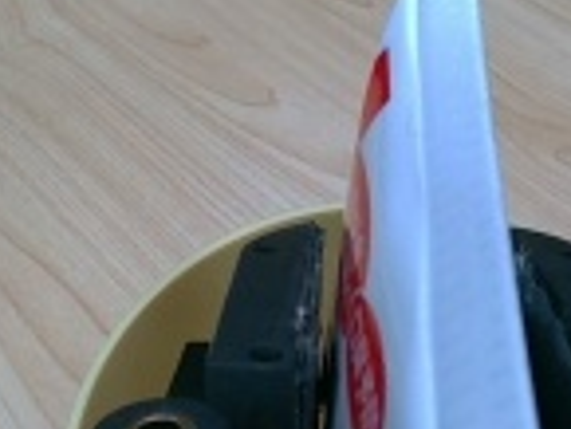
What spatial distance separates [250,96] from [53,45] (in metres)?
0.080

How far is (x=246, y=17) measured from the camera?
1.088ft

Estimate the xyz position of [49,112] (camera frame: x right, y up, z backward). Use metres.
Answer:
(-0.081, 0.035, -0.304)

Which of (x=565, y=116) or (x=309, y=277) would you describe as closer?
(x=309, y=277)

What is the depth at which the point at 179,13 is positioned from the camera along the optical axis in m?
0.335

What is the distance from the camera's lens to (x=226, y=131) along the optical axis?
293mm

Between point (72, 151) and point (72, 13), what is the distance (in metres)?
0.075

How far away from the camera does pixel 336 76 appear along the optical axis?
307 mm

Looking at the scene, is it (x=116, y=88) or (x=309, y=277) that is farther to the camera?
(x=116, y=88)

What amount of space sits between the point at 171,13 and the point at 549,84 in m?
0.144

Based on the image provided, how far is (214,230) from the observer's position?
265 millimetres

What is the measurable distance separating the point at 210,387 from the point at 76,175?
216 millimetres

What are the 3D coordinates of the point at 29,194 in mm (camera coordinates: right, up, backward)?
(-81, 6, -279)

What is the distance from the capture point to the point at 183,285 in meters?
0.113

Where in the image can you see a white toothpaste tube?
(435,289)

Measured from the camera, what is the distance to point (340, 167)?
0.916ft

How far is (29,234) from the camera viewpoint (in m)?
0.269
